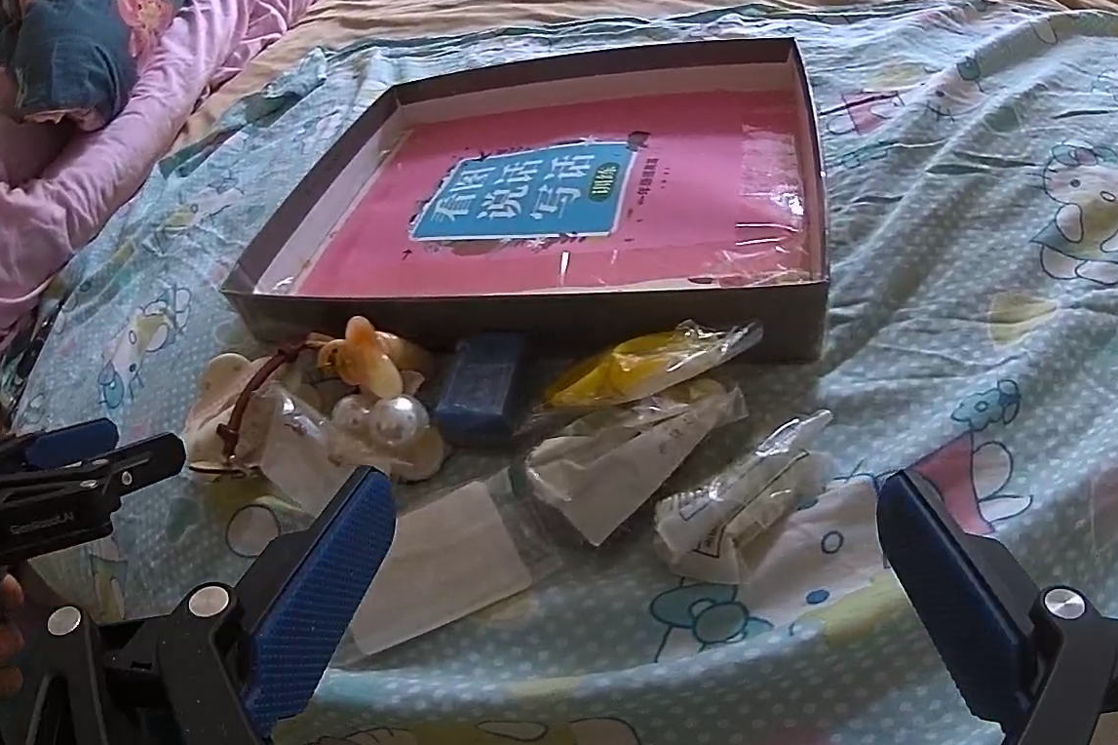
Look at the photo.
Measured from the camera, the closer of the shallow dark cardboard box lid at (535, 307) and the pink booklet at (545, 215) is the shallow dark cardboard box lid.
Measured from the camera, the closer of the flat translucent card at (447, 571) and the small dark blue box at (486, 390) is the flat translucent card.
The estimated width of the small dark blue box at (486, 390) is 3.7 cm.
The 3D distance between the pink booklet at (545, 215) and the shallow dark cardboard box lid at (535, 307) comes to 10.3 cm.
